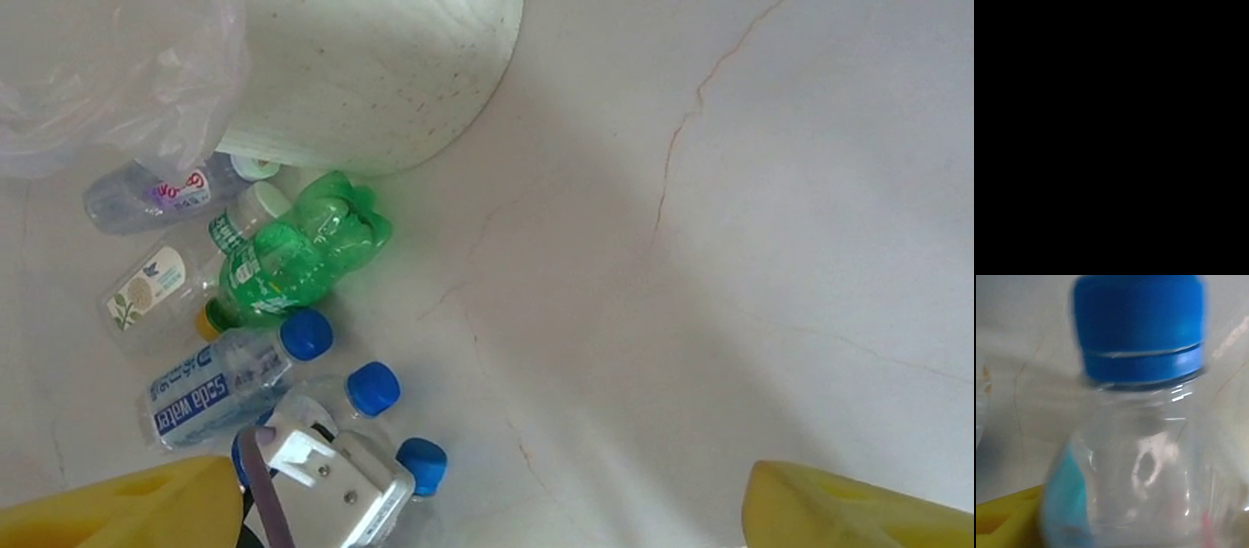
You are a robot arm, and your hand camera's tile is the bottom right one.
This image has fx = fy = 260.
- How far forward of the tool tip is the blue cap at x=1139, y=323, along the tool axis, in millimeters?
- 8 mm
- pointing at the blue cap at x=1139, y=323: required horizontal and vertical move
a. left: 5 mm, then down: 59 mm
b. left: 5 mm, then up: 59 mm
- b
